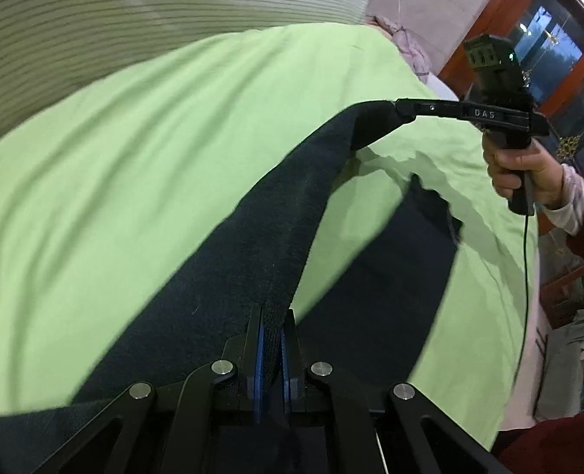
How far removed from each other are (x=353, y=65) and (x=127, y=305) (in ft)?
1.969

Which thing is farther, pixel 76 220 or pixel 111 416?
pixel 76 220

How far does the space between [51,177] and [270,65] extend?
36.8 centimetres

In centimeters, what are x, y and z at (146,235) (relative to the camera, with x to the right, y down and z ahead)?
(-13.6, -0.2, 22.4)

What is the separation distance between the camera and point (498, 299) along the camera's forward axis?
0.955 ft

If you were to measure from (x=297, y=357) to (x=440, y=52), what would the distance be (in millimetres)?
2385

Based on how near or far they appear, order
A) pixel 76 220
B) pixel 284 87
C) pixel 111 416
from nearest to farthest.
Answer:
1. pixel 111 416
2. pixel 76 220
3. pixel 284 87

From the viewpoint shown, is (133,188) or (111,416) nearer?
(111,416)

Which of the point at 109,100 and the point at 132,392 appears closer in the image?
the point at 132,392

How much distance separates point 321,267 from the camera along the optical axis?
0.799ft

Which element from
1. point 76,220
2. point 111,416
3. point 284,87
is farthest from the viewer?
point 284,87

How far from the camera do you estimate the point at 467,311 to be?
0.270 meters

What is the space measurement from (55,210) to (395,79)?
2.368 feet

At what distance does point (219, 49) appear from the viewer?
1.195 ft

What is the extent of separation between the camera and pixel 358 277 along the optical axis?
24.8 cm

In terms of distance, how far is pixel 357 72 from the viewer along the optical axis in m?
0.485

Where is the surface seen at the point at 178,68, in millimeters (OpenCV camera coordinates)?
(-167, -260, 320)

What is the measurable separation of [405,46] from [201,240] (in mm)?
1500

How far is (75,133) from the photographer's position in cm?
21.9

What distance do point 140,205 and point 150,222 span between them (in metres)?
0.021

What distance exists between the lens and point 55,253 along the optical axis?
20.2 centimetres

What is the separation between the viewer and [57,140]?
0.688ft

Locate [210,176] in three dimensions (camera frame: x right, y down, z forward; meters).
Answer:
(-0.080, -0.061, 0.251)
